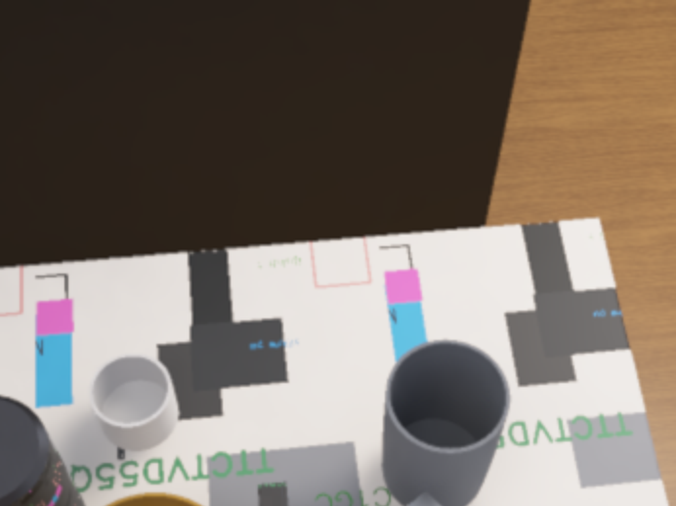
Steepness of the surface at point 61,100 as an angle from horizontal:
90 deg
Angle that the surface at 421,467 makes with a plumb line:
1 deg
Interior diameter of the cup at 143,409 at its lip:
2 in
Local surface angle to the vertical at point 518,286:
90 deg
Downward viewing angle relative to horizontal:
58 deg
